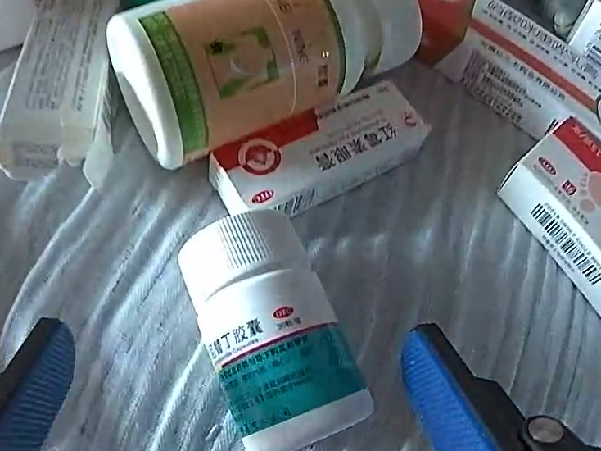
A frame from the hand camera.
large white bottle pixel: (260, 57)
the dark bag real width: Not in frame
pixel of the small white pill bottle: (277, 344)
